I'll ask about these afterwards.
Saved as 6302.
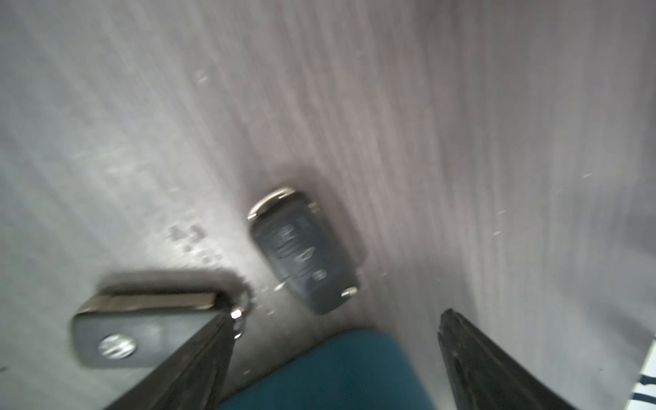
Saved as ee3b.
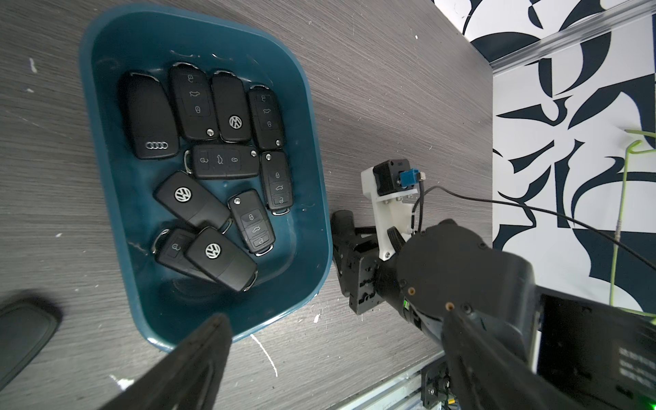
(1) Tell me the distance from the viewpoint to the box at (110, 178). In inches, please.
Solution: 5.7 inches
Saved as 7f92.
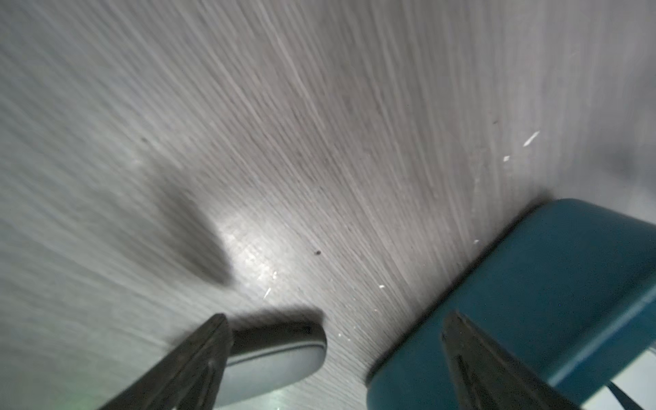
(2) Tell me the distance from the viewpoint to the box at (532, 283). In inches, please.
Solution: 5.4 inches
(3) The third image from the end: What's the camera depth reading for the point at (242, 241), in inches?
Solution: 4.5 inches
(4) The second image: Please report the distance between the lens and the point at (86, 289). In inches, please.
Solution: 7.2 inches
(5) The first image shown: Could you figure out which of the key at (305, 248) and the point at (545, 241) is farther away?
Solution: the point at (545, 241)
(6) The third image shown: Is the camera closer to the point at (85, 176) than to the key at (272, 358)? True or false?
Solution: true
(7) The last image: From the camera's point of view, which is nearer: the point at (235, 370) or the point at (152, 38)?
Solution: the point at (152, 38)
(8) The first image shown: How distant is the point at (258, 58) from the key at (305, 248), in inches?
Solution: 3.1 inches
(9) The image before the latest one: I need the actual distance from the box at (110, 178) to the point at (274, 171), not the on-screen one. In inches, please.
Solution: 5.4 inches
